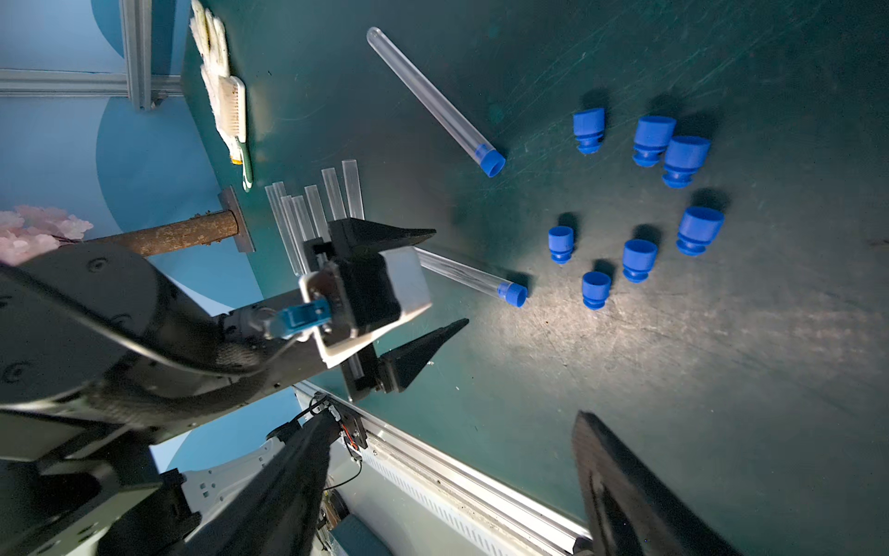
Question: Could you tell me how far to the left or right the loose stoppers seen at (639,260) is from the fingers, in centimeters? Round it. Answer in JSON. Use signs: + is right.
Answer: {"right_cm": 10}

Question: How far in the gripper's pointing direction does the loose stoppers seen at (639,260) lie beyond the fingertips, in centimeters? Round it. Answer in JSON.
Answer: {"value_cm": 9}

Question: In the wrist camera image, does the gripper need to move up or down to point straight at the loose stoppers seen at (639,260)? Answer in JSON.
Answer: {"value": "up"}

